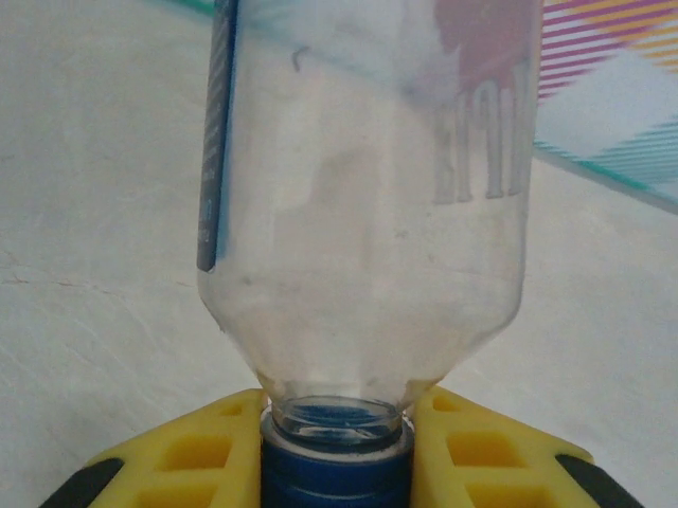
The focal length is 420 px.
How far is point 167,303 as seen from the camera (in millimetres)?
180

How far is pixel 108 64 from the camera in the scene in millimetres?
192

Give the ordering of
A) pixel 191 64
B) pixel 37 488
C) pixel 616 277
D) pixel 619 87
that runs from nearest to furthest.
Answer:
pixel 37 488 → pixel 191 64 → pixel 619 87 → pixel 616 277

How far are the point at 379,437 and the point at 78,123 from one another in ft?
0.612

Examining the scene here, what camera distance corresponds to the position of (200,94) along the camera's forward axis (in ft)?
0.681

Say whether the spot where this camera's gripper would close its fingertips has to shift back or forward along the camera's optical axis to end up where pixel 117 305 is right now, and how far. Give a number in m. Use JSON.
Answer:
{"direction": "forward", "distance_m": 0.079}

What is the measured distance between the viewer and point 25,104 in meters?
0.175

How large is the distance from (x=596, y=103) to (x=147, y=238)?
0.292 meters

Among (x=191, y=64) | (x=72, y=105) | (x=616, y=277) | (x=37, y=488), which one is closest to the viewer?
(x=37, y=488)

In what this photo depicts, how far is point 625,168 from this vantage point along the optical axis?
34.7 cm

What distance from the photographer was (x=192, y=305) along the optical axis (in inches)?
7.25

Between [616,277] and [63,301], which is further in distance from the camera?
[616,277]

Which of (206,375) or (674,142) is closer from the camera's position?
(206,375)

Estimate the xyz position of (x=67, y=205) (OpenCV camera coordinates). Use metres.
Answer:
(-0.111, -0.021, 0.173)

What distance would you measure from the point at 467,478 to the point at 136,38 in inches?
9.01

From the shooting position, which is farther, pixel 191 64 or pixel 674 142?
pixel 674 142

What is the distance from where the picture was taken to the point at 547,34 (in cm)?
22.9

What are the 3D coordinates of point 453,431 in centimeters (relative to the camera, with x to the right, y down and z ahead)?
(2.0, 3.0, 7.0)

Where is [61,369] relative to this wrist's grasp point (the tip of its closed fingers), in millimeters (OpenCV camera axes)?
(-106, 9, 67)

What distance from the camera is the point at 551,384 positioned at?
260mm

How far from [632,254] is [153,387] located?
1.151ft

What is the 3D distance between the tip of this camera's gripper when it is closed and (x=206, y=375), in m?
0.105

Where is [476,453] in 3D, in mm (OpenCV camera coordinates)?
(24, 34, 70)

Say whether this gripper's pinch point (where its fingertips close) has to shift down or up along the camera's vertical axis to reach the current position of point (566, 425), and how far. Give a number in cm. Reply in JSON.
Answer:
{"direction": "down", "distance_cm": 7.2}

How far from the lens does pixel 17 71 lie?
176 millimetres

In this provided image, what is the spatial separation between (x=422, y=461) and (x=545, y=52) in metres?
0.258

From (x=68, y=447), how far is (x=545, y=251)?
0.287 meters
